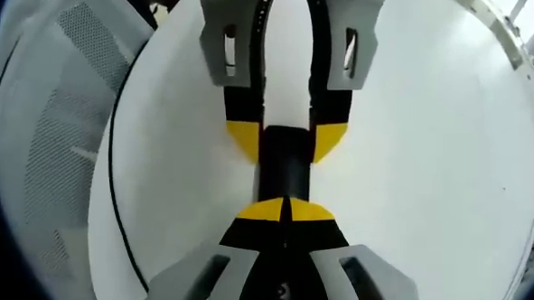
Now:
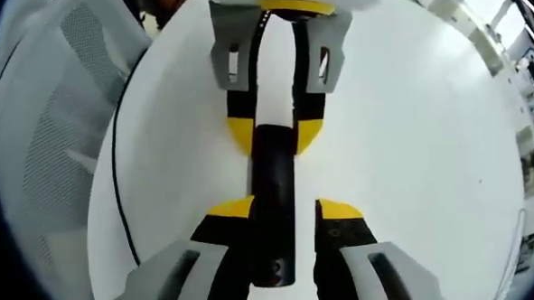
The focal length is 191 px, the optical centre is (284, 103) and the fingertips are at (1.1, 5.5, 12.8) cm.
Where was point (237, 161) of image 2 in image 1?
[242, 171]
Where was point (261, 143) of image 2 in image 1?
[270, 145]
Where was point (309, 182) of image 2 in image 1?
[327, 193]
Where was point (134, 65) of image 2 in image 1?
[134, 59]
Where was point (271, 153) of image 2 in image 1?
[282, 158]
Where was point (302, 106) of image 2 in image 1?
[321, 107]
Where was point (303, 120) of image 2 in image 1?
[322, 124]
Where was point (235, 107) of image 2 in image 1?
[235, 108]
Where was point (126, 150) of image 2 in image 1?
[124, 155]
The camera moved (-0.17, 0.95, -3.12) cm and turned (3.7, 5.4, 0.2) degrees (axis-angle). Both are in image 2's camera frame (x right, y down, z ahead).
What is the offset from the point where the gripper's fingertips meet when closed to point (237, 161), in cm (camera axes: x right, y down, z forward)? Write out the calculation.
Same point in image 1: (242, 171)
Lens distortion: small
Without the rotation = (242, 171) rotated by (-3.7, -5.4, -0.2) degrees = (222, 187)
Disparity in y = 187 − 161 = 26 px
Pixels from centre = 187 − 103 = 84 px
Depth = (focal length × move down − pixels from centre × move ahead) / disparity = (191 × 0.95 − 84 × (-3.12)) / 26 = (181.45 − (-262.08)) / 26 = 443.53 / 26 = 17.1 cm
Right of the camera ≈ -4.4 cm
Down from the camera ≈ 5.4 cm
From the fingertips = (right, down, depth) − fingertips = (-4.4, 5.4, 17.1) − (1.1, 5.5, 12.8) = (-5.5, -0.1, 4.3) cm
Is that point where the fingertips would close? no
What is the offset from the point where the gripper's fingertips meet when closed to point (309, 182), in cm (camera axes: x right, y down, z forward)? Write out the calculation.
Same point in image 1: (327, 193)
Lens distortion: too large to triangulate
Estimated depth ≈ 17.4 cm
Right of the camera ≈ 2.4 cm
Down from the camera ≈ 7.7 cm
From the fingertips = (right, down, depth) − fingertips = (2.4, 7.7, 17.4) − (1.1, 5.5, 12.8) = (1.3, 2.2, 4.6) cm
Is that point where the fingertips would close? no
